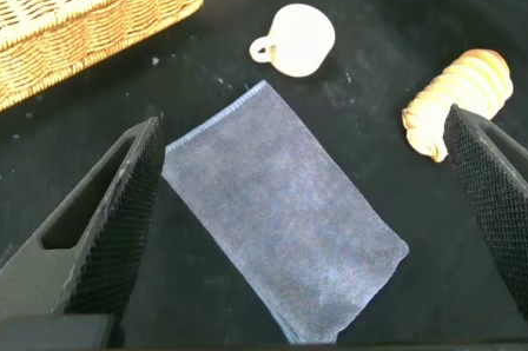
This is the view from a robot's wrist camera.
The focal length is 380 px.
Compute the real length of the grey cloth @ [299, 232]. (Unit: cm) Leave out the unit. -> 17.8
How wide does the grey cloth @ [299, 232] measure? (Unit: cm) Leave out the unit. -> 11.3
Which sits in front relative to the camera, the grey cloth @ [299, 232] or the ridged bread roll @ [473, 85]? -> grey cloth
